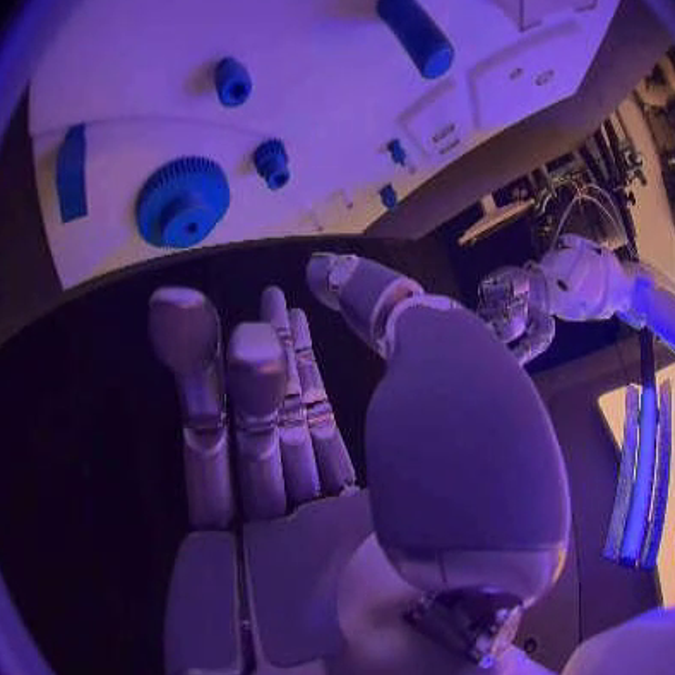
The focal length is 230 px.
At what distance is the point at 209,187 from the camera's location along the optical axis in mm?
121

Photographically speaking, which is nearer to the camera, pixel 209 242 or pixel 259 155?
pixel 259 155

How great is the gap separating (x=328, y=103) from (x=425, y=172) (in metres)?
0.217

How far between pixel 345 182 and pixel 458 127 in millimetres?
128

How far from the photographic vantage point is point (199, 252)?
19.1 centimetres

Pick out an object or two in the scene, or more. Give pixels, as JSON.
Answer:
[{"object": "dark worktop", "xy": [59, 429]}]

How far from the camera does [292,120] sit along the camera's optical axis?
0.388 ft

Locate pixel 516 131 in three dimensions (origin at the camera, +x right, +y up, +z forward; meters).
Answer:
(0.252, 0.251, 0.224)

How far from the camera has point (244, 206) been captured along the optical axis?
17.5 centimetres

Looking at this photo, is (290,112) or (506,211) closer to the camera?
(290,112)

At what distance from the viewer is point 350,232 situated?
1.204ft

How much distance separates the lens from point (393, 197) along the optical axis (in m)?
0.274

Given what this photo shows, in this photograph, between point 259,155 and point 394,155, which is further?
point 394,155

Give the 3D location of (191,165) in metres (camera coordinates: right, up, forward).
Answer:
(-0.084, 0.079, 0.105)

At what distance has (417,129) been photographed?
169 millimetres

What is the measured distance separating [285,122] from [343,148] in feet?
0.218

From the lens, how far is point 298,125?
0.125 meters

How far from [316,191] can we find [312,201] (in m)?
0.016
